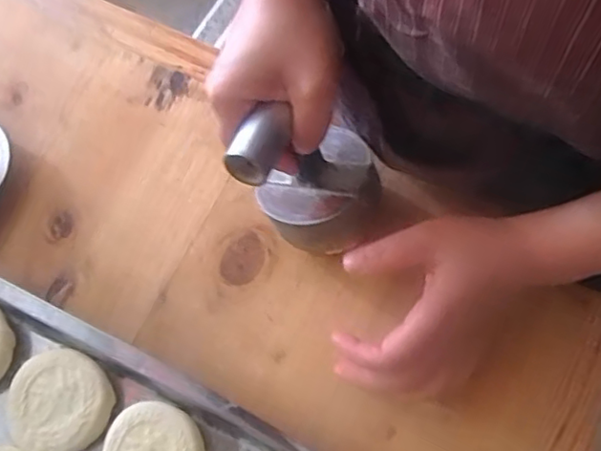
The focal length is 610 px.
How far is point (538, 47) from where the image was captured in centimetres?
21.3

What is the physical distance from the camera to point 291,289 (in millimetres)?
443

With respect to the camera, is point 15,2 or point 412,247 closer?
point 412,247

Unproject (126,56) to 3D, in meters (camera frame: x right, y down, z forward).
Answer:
(-0.143, -0.137, 0.529)

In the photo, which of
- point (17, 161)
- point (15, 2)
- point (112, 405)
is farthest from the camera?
point (15, 2)

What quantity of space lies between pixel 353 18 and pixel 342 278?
0.566 ft

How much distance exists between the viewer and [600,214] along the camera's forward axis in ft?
1.11

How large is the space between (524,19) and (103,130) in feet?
1.26

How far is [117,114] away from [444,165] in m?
0.28

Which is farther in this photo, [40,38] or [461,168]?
[40,38]

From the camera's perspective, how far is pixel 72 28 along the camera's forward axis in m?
0.55

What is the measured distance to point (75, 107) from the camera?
519 millimetres

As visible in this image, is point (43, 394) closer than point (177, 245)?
Yes

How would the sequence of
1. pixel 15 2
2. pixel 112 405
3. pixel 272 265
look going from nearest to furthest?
1. pixel 112 405
2. pixel 272 265
3. pixel 15 2

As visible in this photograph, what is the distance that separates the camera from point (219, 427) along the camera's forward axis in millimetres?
394

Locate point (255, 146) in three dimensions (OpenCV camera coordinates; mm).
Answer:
(-24, -43, 348)

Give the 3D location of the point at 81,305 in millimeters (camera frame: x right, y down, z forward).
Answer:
(-164, 61, 462)

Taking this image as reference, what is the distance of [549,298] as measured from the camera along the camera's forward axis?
0.42 metres

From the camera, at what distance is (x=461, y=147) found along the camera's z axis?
1.225 ft

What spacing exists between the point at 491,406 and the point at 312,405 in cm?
12.2

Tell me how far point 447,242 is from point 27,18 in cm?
42.6

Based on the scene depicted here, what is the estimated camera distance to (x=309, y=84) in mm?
336

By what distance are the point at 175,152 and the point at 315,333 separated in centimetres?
18.5
